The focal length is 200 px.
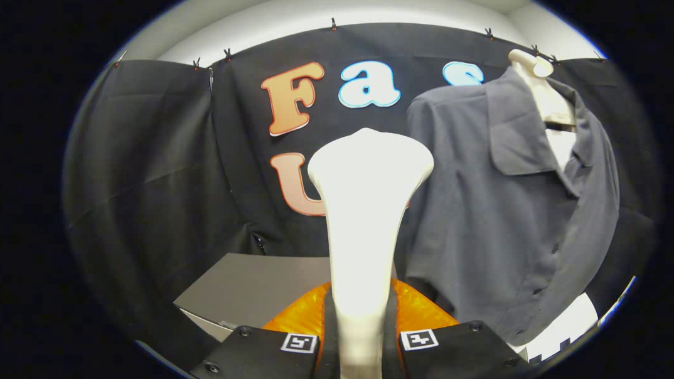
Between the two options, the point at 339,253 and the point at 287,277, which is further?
the point at 287,277

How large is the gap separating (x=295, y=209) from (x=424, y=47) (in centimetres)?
109.1

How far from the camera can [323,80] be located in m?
0.751

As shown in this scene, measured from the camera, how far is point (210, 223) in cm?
76.0

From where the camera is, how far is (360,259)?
0.336ft

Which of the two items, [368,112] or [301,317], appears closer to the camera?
[301,317]

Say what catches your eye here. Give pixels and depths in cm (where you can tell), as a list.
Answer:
- grey tabletop [260,286]: 39.7 cm
- white garment steamer [363,214]
- pale mannequin torso [545,95]
- dark grey button-up shirt [504,214]: 16.8 cm

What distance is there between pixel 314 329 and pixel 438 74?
989 millimetres

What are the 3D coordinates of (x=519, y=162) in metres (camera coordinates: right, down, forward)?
(0.192, -0.035, 0.147)

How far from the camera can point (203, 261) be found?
0.686 m

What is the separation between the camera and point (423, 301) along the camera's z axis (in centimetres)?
9.0

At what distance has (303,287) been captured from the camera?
39.4cm

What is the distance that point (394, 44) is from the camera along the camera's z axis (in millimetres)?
652

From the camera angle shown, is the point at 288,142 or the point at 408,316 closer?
the point at 408,316

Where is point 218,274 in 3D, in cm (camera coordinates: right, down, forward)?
(-33.3, 26.0, 43.1)

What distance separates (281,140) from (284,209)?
0.373 meters

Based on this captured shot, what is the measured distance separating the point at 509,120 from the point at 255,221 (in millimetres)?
1049

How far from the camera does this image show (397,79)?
27.71 inches
